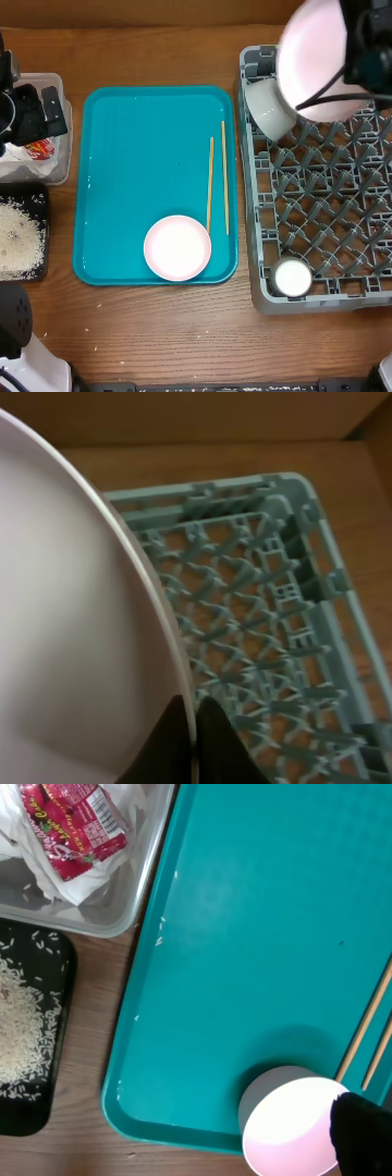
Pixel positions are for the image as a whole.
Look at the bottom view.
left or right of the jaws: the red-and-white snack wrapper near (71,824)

left

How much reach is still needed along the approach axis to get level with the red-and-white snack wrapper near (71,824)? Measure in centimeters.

21.2 cm

